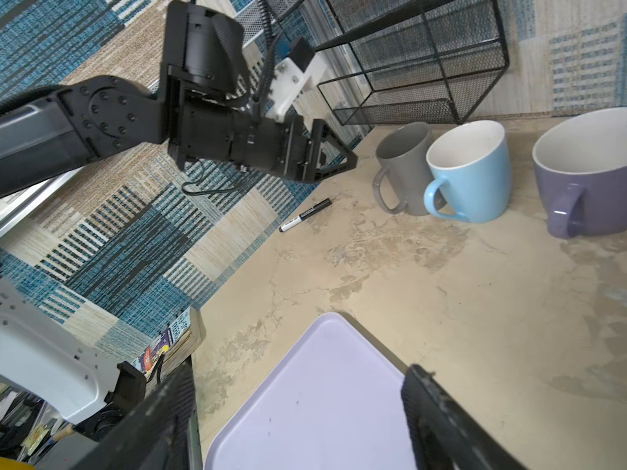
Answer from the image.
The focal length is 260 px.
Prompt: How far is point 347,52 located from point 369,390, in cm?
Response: Somewhere around 68.5cm.

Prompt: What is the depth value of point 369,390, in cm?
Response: It's roughly 31.0cm from the lens.

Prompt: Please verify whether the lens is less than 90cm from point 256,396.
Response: yes

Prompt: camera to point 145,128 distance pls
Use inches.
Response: It's about 9.1in away.

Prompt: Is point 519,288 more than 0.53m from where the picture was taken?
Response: no

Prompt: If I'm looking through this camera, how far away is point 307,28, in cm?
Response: It's about 66.1cm away.

